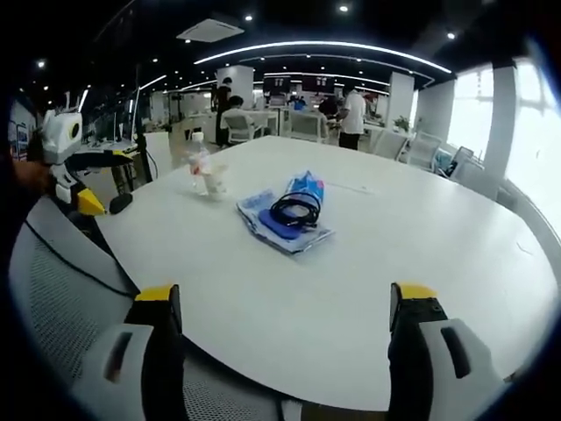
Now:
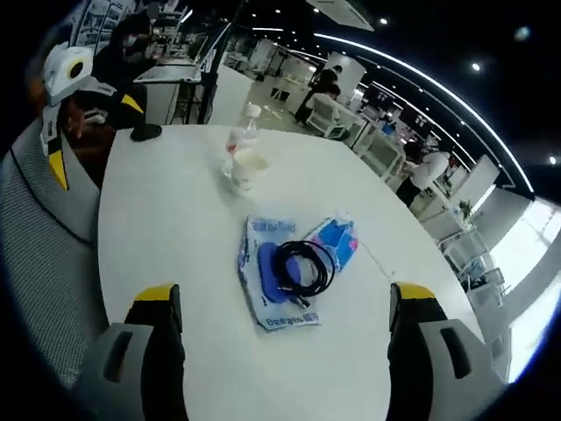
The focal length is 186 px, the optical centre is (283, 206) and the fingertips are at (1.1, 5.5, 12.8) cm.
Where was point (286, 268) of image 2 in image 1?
[285, 214]
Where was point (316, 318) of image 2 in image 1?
[328, 231]
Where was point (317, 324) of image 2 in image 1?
[331, 234]
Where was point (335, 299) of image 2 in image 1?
[332, 218]
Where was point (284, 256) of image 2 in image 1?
[279, 210]
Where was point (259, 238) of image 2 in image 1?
[254, 211]
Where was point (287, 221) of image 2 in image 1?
[264, 192]
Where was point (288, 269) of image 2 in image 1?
[287, 214]
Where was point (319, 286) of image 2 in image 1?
[314, 212]
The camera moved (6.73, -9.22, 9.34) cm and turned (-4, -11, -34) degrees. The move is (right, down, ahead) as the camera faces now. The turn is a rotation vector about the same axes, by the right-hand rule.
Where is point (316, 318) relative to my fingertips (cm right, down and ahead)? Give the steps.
Same point in image 1: (328, 231)
Lens distortion: too large to triangulate
Estimated depth ~ 25.4 cm
Right of the camera ~ 5.3 cm
Down from the camera ~ 17.9 cm
From the fingertips = (right, down, depth) - fingertips = (5.3, 17.9, 25.4) - (1.1, 5.5, 12.8) = (4.2, 12.4, 12.6) cm
Between the fingers? no
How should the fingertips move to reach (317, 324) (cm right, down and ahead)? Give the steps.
Same point in image 1: (331, 234)
Lens distortion: too large to triangulate
Estimated depth ~ 26.2 cm
Right of the camera ~ 5.7 cm
Down from the camera ~ 19.9 cm
From the fingertips = (right, down, depth) - fingertips = (5.7, 19.9, 26.2) - (1.1, 5.5, 12.8) = (4.6, 14.4, 13.4) cm
Between the fingers? no
